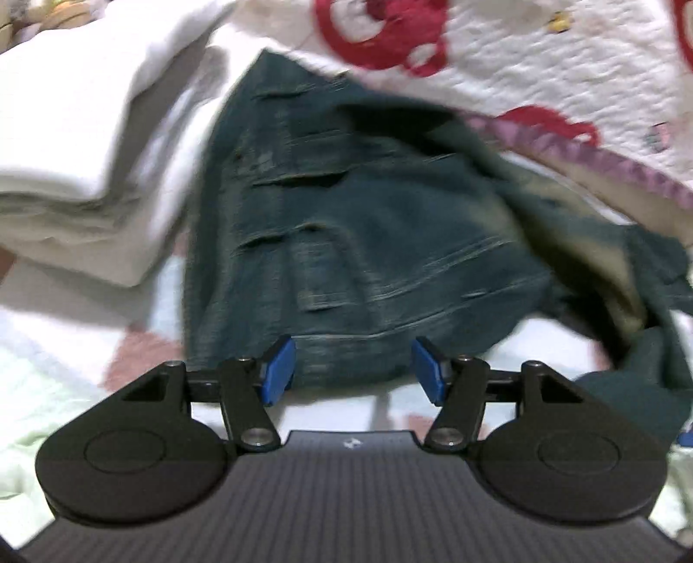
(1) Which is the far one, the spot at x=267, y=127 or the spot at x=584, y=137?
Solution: the spot at x=584, y=137
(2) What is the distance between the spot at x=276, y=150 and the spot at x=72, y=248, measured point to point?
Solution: 20.1 cm
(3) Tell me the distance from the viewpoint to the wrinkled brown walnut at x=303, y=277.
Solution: I can't tell, because I don't see any wrinkled brown walnut.
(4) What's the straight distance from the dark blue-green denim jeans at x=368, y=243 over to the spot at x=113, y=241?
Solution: 18.7 cm
